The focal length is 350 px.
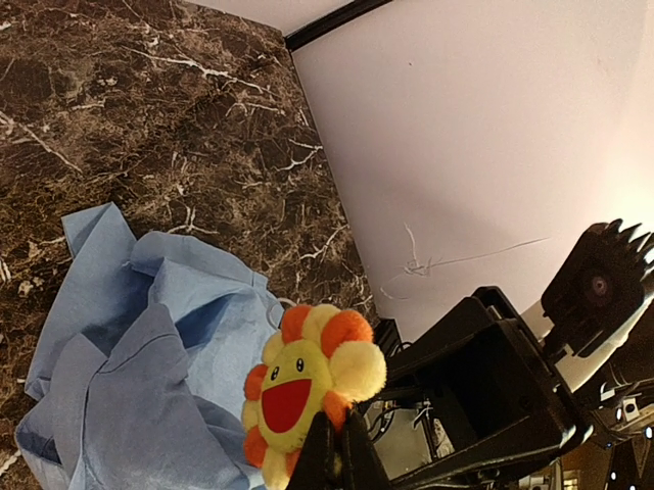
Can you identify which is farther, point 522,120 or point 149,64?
point 522,120

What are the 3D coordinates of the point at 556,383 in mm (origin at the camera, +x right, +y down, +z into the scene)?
(110, 66, 130)

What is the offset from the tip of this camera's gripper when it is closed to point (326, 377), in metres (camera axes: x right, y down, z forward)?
(-0.001, -0.015, 0.004)

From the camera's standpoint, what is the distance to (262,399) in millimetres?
111

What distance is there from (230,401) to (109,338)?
13.1cm

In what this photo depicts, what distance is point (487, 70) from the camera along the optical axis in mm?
590

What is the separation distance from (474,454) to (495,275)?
2.168 ft

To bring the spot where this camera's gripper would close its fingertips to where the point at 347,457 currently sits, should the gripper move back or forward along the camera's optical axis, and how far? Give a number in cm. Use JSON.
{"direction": "back", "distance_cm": 2.4}

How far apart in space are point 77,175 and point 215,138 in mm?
221

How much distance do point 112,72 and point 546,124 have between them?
0.726 m

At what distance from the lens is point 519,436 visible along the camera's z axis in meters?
0.110

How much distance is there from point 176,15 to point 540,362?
0.610 meters

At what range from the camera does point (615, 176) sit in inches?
20.13

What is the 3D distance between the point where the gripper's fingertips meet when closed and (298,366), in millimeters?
22

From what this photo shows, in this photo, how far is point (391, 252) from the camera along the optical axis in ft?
2.607

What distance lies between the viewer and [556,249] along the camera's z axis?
0.610m

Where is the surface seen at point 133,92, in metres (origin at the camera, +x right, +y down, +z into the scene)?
(-0.236, -0.187, 0.365)

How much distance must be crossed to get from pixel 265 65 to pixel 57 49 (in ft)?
1.336

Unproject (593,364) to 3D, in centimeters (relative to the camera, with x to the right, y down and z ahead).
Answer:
(16.0, 7.2, 15.5)

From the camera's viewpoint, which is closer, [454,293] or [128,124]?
[128,124]

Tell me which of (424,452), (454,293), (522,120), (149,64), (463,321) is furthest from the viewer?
(424,452)

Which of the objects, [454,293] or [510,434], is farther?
[454,293]

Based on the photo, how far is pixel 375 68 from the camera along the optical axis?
69.8cm

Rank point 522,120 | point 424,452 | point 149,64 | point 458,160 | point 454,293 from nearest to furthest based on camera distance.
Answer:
point 149,64
point 522,120
point 458,160
point 454,293
point 424,452

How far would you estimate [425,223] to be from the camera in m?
0.738

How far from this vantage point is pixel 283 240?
0.559 m

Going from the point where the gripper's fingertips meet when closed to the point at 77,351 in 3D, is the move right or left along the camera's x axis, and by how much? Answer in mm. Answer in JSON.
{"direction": "left", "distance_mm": 204}
